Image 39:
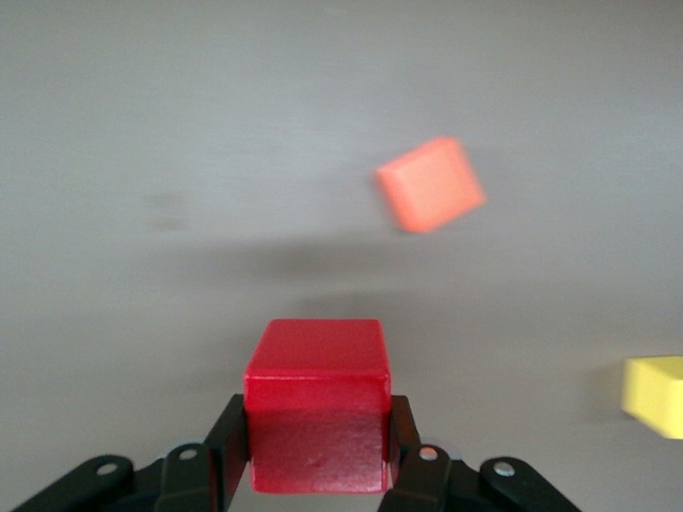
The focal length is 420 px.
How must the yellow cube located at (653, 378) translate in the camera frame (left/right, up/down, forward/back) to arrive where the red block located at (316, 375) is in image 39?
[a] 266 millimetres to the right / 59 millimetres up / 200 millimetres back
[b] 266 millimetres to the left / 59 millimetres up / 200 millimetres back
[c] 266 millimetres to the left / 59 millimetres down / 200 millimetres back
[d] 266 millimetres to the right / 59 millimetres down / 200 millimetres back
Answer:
b
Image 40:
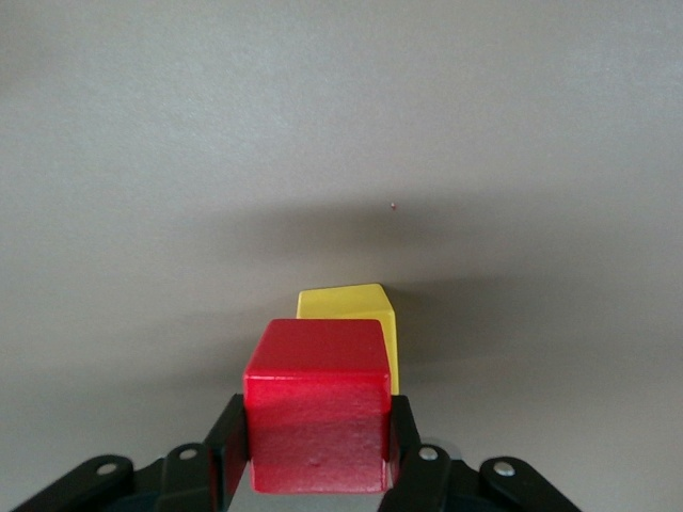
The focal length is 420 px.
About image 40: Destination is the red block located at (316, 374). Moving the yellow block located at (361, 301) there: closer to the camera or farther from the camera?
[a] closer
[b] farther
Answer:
a
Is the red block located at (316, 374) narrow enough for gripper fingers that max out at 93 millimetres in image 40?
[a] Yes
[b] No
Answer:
a
